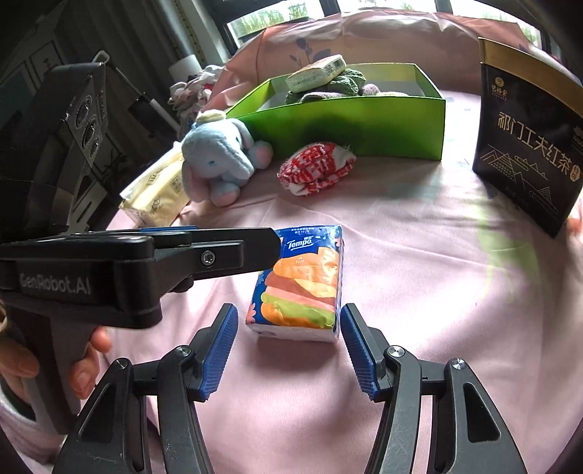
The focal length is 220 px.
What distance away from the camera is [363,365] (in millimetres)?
78

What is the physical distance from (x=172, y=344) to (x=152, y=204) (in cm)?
16.6

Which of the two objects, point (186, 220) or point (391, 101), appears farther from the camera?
point (186, 220)

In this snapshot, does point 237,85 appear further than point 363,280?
Yes

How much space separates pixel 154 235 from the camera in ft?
0.19

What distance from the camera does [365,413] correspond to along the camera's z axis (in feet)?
0.30

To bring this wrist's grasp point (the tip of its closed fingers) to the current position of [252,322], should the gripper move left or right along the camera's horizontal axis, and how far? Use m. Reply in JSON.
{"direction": "left", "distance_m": 0.022}

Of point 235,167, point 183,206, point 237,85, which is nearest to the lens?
point 235,167

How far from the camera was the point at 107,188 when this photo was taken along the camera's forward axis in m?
1.57

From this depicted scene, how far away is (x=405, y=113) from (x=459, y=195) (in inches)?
3.55

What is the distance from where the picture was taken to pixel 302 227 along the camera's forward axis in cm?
15.3

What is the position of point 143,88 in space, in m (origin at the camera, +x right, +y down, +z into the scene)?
(-1.034, -1.139, 1.025)

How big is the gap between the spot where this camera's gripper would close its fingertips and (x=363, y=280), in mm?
52

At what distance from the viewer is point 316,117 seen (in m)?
0.20

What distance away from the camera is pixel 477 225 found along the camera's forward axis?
132 millimetres

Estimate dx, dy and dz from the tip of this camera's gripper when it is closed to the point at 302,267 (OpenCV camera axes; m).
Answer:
(0.006, -0.026, 0.002)

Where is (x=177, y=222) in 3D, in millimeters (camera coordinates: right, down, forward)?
(-142, -34, 259)

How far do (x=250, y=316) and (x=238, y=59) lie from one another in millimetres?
709

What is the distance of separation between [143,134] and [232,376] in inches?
85.16

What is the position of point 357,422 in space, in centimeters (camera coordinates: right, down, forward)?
(3.6, 9.1, 8.9)

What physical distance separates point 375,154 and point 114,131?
7.987 ft

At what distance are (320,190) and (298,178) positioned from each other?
0.089 ft

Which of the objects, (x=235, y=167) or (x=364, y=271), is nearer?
(x=364, y=271)

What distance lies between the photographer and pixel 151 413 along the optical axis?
0.332ft

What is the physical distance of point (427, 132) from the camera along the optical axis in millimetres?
166

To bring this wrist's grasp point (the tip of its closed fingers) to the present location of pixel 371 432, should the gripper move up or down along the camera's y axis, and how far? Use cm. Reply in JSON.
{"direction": "down", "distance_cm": 6.0}

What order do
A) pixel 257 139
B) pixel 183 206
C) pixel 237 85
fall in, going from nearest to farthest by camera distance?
1. pixel 257 139
2. pixel 183 206
3. pixel 237 85
